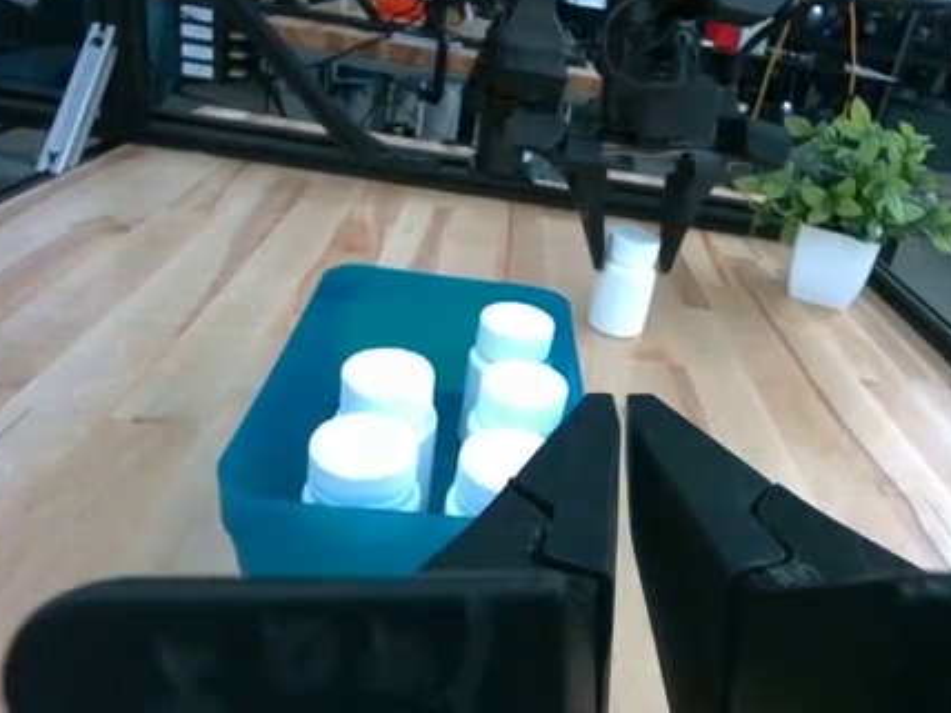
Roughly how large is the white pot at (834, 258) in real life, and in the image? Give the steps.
Real span ~ 6.2 cm
Edges: (792, 260), (867, 279)
Span in pixels = sqrt((867 - 792)**2 + (279 - 260)**2) = 77 px
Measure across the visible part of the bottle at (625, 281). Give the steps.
Real span ~ 7.6 cm
Edges: (612, 337), (639, 229)
Span in pixels = sqrt((639 - 612)**2 + (337 - 229)**2) = 111 px
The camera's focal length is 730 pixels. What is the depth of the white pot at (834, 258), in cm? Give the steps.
Distance = focal length * real span / span in pixels = 730 * 6.2 / 77 = 58.8 cm
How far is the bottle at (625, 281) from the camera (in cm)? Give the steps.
Distance = focal length * real span / span in pixels = 730 * 7.6 / 111 = 50.0 cm
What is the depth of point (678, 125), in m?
0.44
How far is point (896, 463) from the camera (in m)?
0.42
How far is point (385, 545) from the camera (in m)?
0.21
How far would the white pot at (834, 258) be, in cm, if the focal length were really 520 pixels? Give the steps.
Distance = focal length * real span / span in pixels = 520 * 6.2 / 77 = 41.9 cm
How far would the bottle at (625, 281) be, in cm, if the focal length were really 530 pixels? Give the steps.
Distance = focal length * real span / span in pixels = 530 * 7.6 / 111 = 36.3 cm
